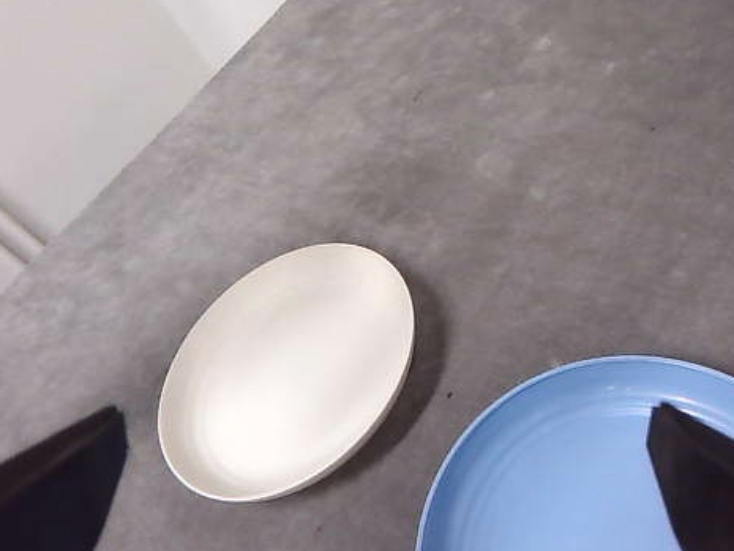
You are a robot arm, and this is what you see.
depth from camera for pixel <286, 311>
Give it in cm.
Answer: 54.1 centimeters
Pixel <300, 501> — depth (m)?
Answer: 0.442 meters
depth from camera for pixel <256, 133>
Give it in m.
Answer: 0.742 meters
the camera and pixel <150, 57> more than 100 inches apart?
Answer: nope
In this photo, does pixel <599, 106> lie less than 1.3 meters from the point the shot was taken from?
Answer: yep
